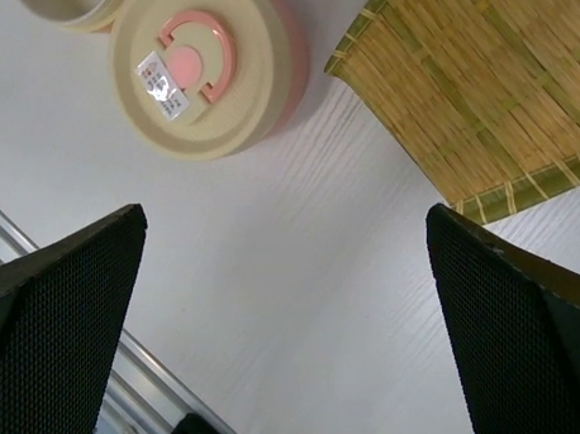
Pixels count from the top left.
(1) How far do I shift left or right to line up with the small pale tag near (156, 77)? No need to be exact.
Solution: 79 mm left
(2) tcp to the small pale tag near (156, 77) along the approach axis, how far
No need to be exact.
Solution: 144 mm
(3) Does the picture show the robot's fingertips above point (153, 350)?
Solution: yes
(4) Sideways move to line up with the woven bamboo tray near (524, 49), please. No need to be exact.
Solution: 133 mm right
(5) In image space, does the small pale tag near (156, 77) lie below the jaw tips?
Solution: no
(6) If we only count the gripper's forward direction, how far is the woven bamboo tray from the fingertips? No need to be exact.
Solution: 139 mm
